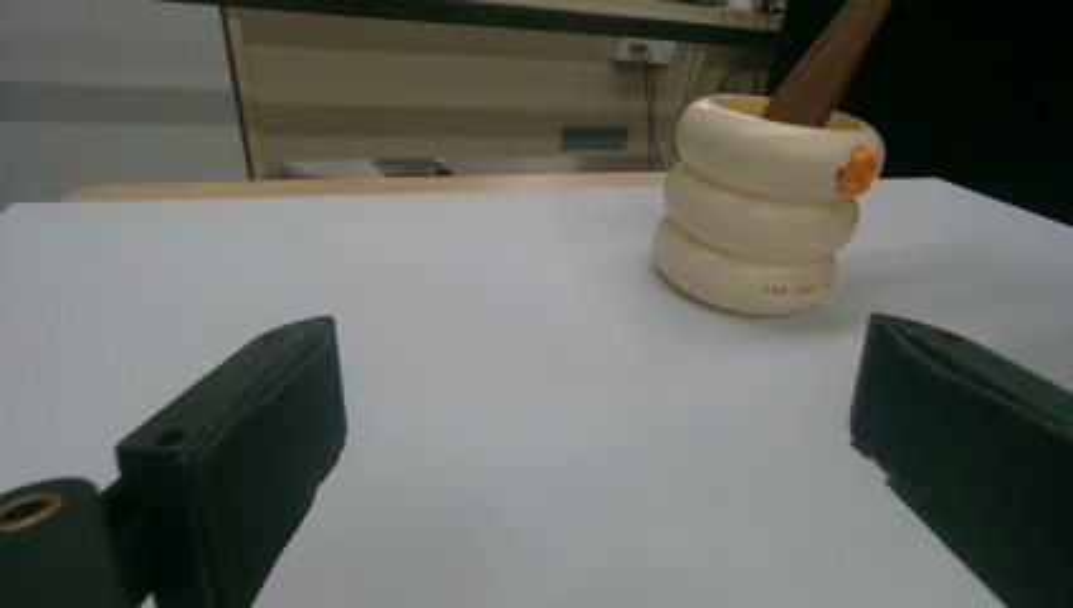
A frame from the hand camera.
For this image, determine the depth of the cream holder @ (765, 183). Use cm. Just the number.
25.8

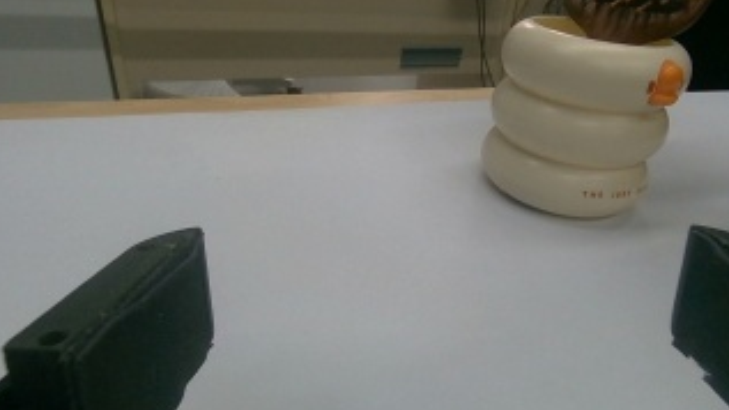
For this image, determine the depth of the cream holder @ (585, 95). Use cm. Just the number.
25.5

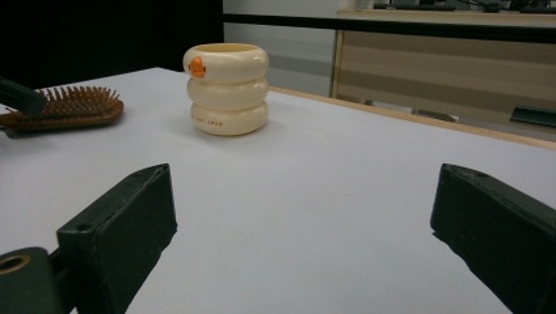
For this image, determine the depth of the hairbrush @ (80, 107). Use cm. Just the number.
37.5

